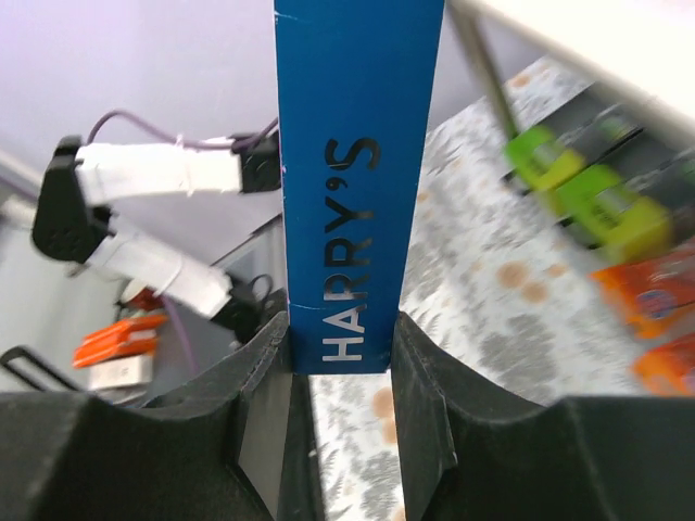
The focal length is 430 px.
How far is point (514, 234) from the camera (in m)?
0.590
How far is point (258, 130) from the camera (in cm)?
80.1
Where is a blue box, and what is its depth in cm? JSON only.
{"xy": [355, 59], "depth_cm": 8.5}
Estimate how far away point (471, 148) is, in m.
0.726
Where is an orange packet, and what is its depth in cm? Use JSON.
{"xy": [649, 292], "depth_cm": 37.1}
